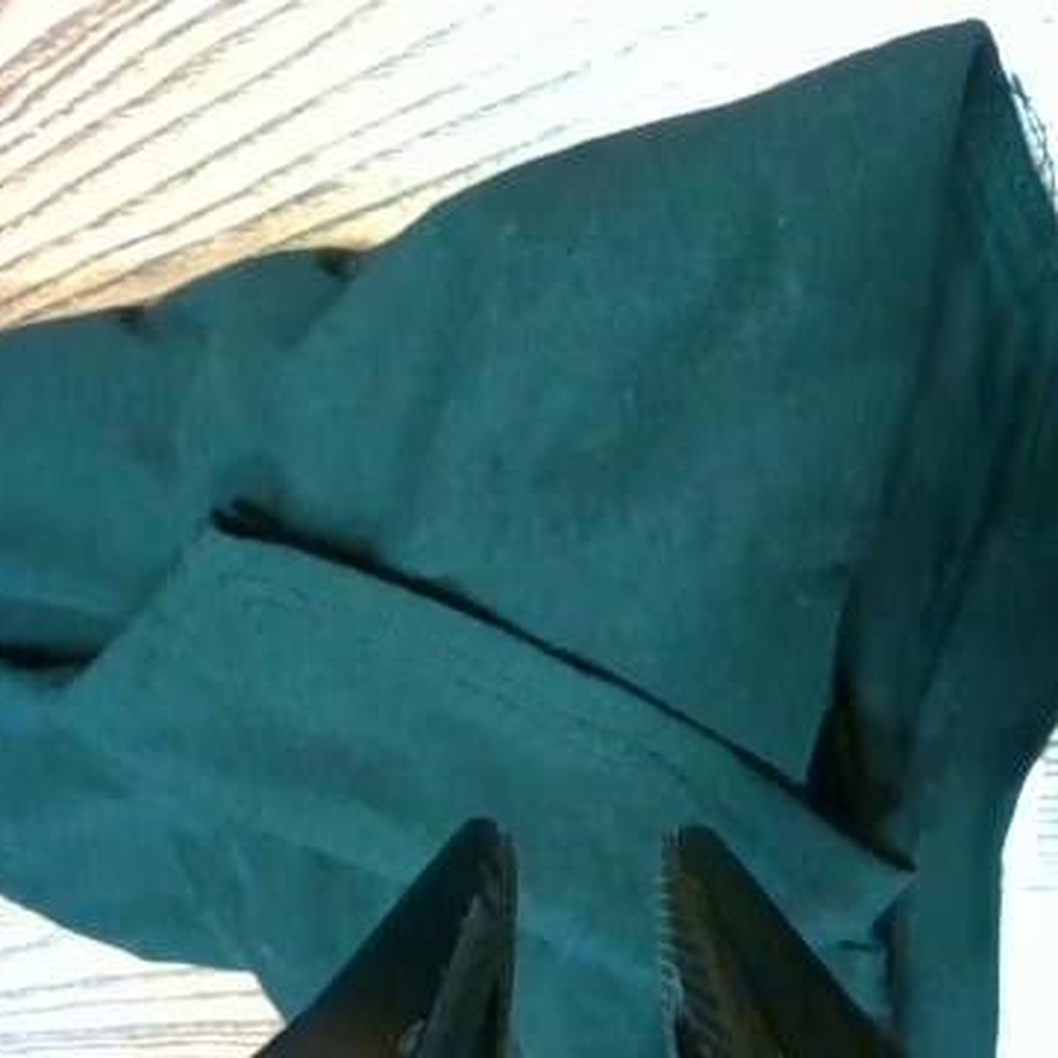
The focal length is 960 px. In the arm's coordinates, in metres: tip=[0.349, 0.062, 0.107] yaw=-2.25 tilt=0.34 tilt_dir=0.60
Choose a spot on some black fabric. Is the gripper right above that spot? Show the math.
Black fabric: pixel (574, 518)
Spot straight below the gripper: (746, 558)
Gap right in the picture ≈ -0.034 m
Gap up in the picture ≈ 0.005 m
Picture right, in the arm's axes = (cos(yaw), sin(yaw)) = (cos(-2.25), sin(-2.25)) = (-0.628, -0.778)
Picture up, in the arm's axes = (-sin(yaw), cos(yaw)) = (0.778, -0.628)
Move = gap right × picture right + gap up × picture up = -0.034 × (-0.628, -0.778) + 0.005 × (0.778, -0.628) = (0.025, 0.023) m
Target = tip + move = (0.349, 0.062) + (0.025, 0.023) = (0.374, 0.085) m
Distance to move = √(0.025² + 0.023²) = 0.034 m
Lined up (within 0.02 m)? 0.034 ≥ 0.02, so no
